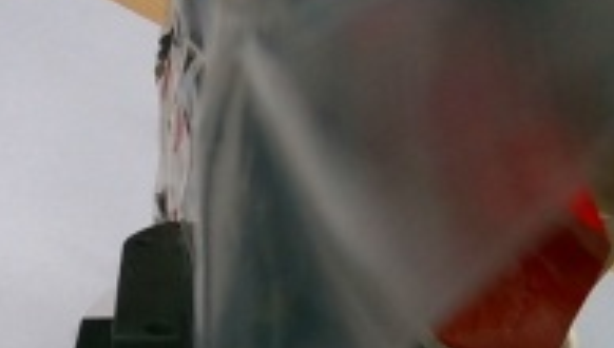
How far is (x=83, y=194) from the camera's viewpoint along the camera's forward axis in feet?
1.29

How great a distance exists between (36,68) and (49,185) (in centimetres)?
12.0

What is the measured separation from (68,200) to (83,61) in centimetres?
14.2

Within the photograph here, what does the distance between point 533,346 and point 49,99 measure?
0.37 metres

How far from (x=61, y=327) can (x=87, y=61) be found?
0.760 ft

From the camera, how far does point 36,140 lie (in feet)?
1.37

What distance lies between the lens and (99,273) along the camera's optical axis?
35.3cm

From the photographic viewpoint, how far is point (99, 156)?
0.42 m

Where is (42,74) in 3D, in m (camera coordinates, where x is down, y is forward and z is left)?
(-0.071, 0.468, 0.186)

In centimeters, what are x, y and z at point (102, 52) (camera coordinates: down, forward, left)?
(-9.1, 50.0, 15.1)

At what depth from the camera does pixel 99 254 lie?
36.3cm

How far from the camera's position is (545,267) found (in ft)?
0.50

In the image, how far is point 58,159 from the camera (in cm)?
40.9

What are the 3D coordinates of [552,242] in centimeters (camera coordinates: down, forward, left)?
(1.4, 14.7, -4.7)

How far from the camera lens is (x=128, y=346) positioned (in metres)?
0.08

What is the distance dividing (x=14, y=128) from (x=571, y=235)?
0.37 metres

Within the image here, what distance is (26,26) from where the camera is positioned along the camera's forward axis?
1.662ft
